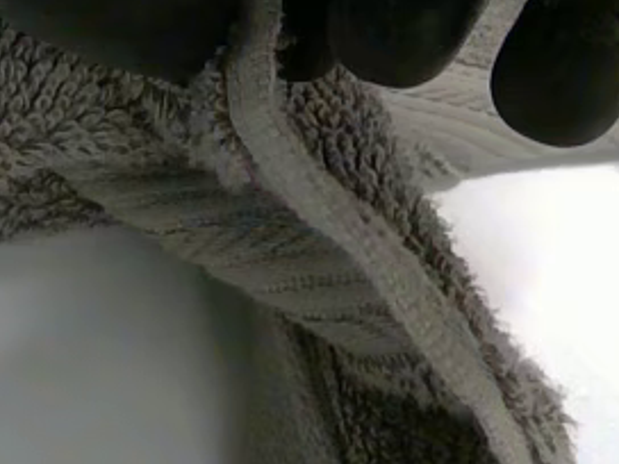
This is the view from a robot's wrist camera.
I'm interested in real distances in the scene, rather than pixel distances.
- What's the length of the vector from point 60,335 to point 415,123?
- 115 mm
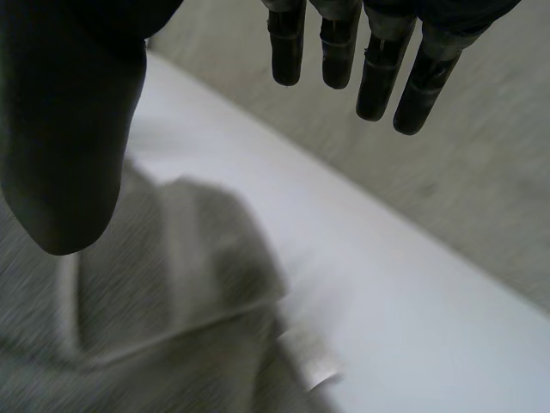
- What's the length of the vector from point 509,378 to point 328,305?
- 219 mm
